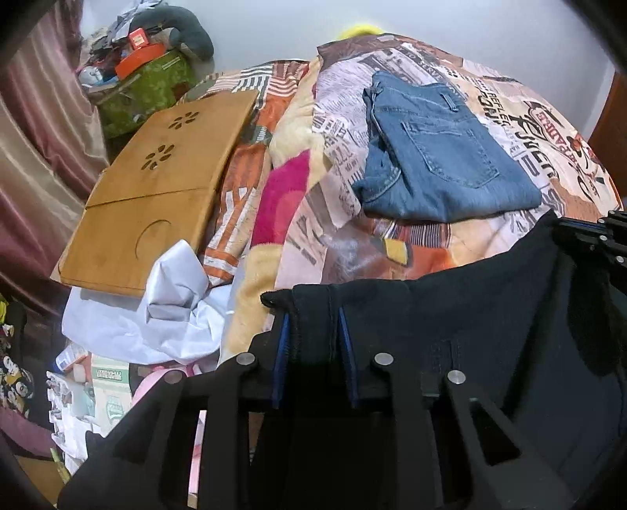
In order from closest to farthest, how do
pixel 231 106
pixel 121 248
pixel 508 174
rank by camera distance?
pixel 508 174 < pixel 121 248 < pixel 231 106

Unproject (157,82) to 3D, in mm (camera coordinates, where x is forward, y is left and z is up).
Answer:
(737, 745, 801)

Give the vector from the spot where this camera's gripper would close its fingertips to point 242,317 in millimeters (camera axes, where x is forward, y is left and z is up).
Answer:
(9, 44, -5)

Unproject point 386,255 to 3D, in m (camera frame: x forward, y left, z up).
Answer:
(0.194, -0.059, -0.002)

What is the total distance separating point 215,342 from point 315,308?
0.558 feet

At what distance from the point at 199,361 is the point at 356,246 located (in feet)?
0.70

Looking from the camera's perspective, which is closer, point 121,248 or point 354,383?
point 354,383

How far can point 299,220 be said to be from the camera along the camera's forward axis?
190 mm

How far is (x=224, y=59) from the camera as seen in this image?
986 mm

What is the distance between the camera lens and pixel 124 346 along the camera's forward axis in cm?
27.5

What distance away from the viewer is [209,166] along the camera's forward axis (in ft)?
1.08

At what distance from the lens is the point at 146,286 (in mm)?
194

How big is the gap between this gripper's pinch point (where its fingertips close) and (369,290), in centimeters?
3.4

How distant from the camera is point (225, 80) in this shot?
60.3 cm

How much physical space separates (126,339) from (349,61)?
2.274ft

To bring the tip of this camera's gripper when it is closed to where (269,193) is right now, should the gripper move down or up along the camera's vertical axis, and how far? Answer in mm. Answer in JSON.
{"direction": "up", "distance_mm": 87}

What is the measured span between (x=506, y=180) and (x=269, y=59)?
54.17 inches

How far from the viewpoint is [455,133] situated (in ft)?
0.92

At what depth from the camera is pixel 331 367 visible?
101 millimetres

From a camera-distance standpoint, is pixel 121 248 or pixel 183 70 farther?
pixel 183 70

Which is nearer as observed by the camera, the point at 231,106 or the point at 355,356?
the point at 355,356

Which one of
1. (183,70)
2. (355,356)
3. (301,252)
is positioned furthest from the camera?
(183,70)

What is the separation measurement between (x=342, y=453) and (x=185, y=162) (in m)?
0.42

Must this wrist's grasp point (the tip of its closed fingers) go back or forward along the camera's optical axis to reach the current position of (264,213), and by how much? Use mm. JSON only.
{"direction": "forward", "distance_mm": 71}

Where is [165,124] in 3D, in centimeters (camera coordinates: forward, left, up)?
(43.1, 35.6, 30.4)

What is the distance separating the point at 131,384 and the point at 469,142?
61.4 centimetres

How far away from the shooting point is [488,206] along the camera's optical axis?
21.5 centimetres
